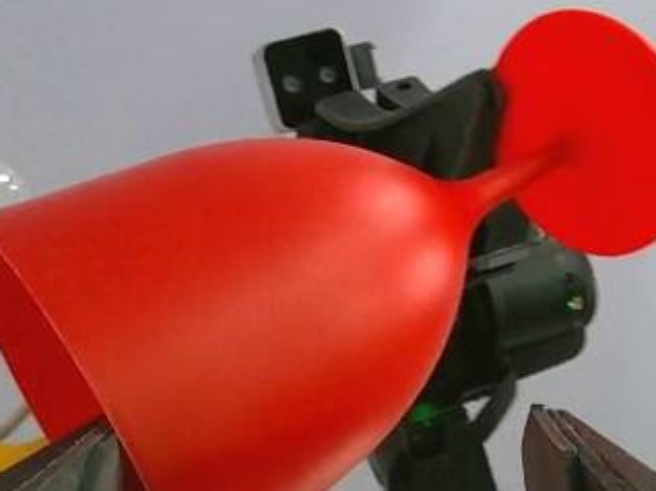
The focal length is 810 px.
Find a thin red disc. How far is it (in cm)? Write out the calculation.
Location: (595, 95)
Opposite edges: (593, 12), (599, 253)
Apparent size = √((599 − 593)² + (253 − 12)²) = 241 px
Real size ≈ 6.8 cm
Distance from the camera = focal length × real size / apparent size = 810 × 6.8 / 241 = 22.9 cm
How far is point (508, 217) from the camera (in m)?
0.300
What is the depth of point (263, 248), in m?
0.147
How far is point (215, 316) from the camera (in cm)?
13.7
